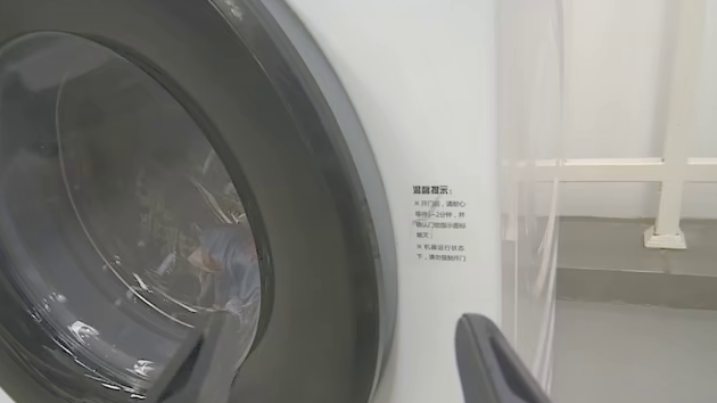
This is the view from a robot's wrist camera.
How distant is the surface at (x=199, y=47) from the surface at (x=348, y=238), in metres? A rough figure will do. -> Around 0.13 metres.
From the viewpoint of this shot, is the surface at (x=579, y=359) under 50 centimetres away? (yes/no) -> No.
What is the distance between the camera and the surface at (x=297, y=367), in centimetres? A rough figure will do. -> Around 35 centimetres.
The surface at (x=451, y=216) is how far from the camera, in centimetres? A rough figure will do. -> Around 31 centimetres.
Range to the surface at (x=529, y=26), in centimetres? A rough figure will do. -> Around 35 centimetres.
